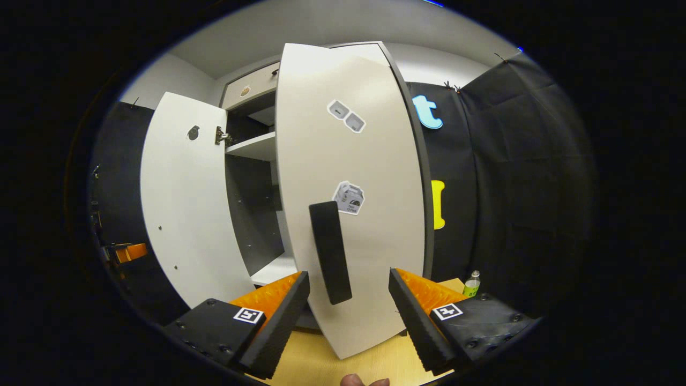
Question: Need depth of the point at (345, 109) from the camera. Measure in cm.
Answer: 27.7

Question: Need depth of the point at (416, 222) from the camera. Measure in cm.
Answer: 31.3

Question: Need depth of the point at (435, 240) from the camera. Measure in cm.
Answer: 94.2

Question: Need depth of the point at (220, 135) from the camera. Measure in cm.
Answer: 35.2

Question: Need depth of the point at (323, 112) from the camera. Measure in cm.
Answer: 26.4

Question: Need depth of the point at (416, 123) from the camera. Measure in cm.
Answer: 30.5

